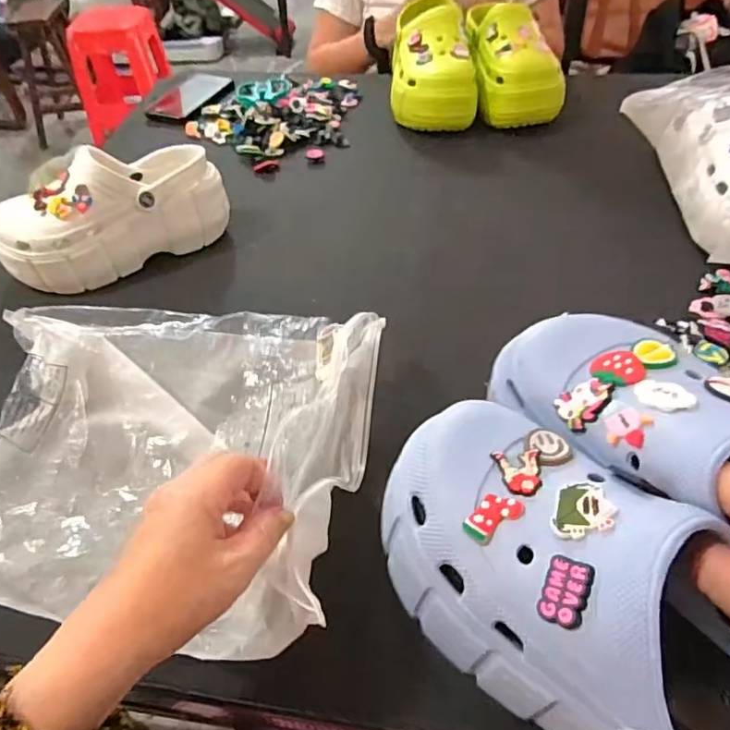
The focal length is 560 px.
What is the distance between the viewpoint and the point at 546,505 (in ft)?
0.848

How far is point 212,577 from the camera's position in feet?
0.815

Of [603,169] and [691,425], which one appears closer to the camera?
[691,425]

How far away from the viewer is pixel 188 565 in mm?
242

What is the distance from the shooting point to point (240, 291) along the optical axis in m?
0.604

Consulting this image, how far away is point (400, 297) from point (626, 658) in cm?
40.7

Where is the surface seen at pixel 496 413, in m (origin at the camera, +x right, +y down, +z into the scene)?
(0.068, 0.027, 0.300)

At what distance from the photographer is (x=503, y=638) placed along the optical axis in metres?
0.247

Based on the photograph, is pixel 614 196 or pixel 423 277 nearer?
pixel 423 277

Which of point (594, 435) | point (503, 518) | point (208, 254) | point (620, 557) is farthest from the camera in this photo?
point (208, 254)

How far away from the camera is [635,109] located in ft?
2.442

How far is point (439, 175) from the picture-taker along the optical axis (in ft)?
2.534

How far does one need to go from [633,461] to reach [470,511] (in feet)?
0.277

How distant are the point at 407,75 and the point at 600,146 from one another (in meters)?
0.286

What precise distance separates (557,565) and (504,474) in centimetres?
5.0

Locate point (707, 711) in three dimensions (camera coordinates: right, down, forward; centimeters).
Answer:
(14.7, 15.1, 23.9)

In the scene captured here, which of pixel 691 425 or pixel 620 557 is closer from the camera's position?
pixel 620 557

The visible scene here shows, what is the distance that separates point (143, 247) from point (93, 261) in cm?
5.4

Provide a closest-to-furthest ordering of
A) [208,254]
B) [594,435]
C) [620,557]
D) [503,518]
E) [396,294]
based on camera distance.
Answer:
1. [620,557]
2. [503,518]
3. [594,435]
4. [396,294]
5. [208,254]

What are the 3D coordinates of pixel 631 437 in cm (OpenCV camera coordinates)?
(12.8, 3.7, 28.0)

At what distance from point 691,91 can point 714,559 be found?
66.9cm

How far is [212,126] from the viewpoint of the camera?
888 mm

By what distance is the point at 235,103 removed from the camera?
910 mm
